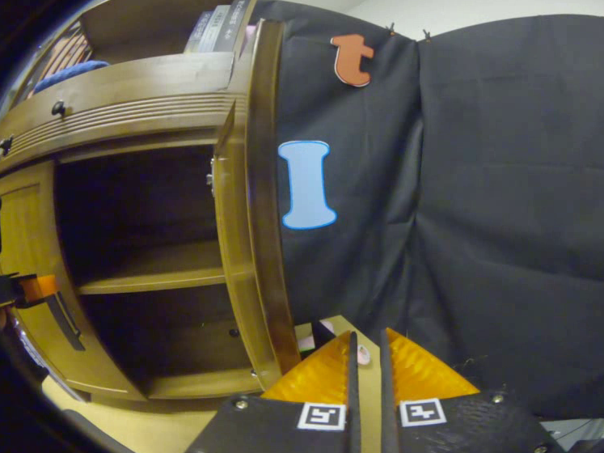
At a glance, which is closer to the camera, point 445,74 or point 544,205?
point 544,205

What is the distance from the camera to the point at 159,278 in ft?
1.09

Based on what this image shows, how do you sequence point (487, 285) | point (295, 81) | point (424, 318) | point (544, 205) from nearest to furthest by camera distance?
point (544, 205), point (487, 285), point (295, 81), point (424, 318)

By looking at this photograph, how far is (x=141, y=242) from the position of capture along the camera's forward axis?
53.9cm

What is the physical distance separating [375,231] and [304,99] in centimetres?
58.6

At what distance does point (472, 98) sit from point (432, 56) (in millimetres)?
324

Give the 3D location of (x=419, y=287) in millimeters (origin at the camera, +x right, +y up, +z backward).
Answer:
(470, -290, -957)

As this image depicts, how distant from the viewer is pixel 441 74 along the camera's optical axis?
2.363 ft

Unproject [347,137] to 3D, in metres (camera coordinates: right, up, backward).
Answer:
(0.143, 0.342, -0.826)

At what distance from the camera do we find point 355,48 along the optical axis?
0.78m

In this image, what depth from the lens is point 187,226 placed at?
1.880 ft

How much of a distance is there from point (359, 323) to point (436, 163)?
75.8 cm

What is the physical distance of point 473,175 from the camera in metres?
0.67

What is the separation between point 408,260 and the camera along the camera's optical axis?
0.97 m

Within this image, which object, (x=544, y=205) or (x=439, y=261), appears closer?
(x=544, y=205)

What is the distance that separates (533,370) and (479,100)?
3.431ft

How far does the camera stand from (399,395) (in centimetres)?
7.0
